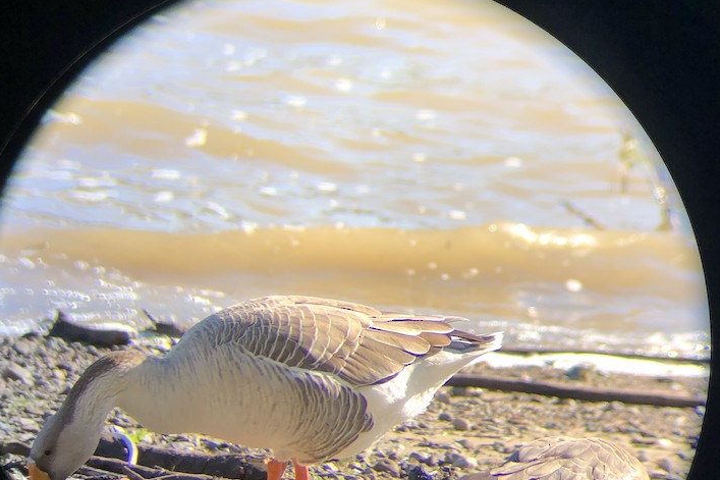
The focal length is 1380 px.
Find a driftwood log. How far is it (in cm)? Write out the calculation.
Pixel: (580, 391)
Edge pixels: (448, 379), (703, 404)
Span in pixels = √((703 - 448)² + (404 - 379)²) = 256 px
True span ≈ 50.4 cm
Distance from the camera = focal length · true span / span in pixels = 1380 · 50.4 / 256 = 271.7 cm
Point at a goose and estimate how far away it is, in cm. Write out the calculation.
Pixel: (266, 387)
Edge pixels: (39, 431), (501, 339)
Span in pixels = √((501 - 39)² + (431 - 339)²) = 471 px
True span ≈ 66.7 cm
Distance from the camera = focal length · true span / span in pixels = 1380 · 66.7 / 471 = 195.4 cm
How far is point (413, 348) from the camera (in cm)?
202.1
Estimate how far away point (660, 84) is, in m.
1.076
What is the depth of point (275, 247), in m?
2.920
